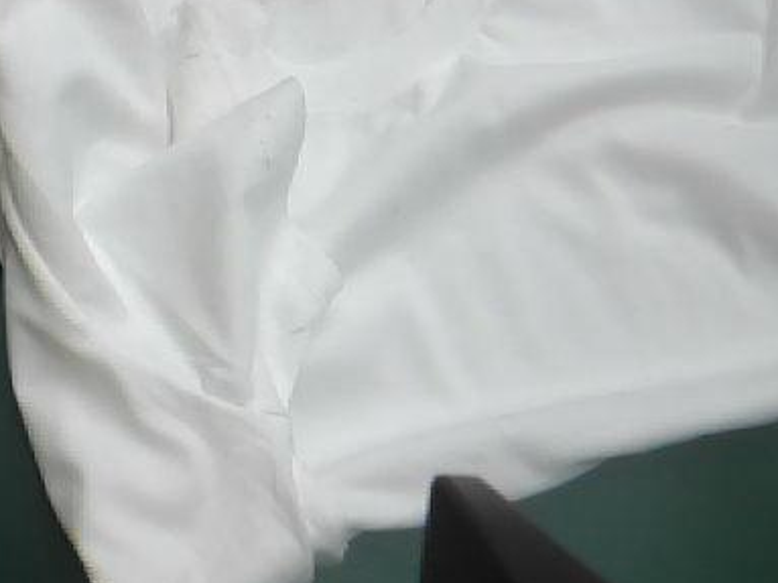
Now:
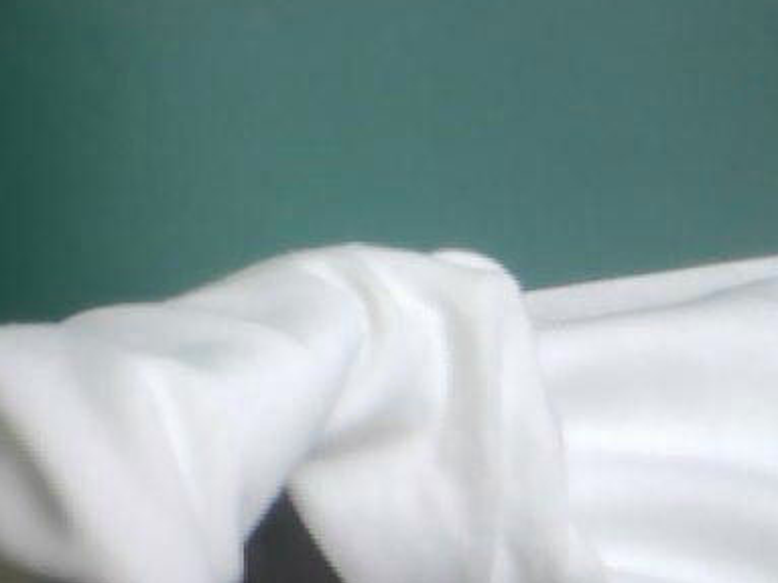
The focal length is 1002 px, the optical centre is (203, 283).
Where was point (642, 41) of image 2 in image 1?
out of view
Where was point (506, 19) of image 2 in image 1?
out of view
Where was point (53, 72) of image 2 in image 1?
out of view
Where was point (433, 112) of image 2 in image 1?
out of view
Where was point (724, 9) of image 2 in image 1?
out of view
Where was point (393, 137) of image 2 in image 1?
out of view
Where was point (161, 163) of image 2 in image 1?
out of view
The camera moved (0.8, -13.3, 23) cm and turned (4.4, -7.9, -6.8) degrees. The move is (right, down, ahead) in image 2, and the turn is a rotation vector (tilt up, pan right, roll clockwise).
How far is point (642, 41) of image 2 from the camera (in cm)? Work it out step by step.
Match in image 1: out of view, so can't triangulate
Estimated depth ≈ 21.1 cm
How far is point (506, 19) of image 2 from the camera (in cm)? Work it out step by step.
Match in image 1: out of view, so can't triangulate
Estimated depth ≈ 21.1 cm
